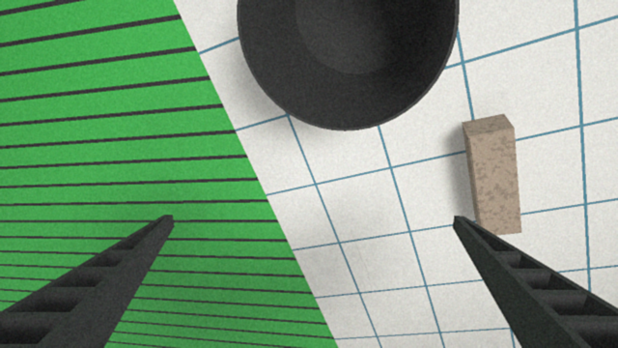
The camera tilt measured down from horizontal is 58 deg.
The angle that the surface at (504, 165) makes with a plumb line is 90 deg.
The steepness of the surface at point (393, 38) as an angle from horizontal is 0 deg.
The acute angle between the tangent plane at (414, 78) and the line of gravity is 3 deg.
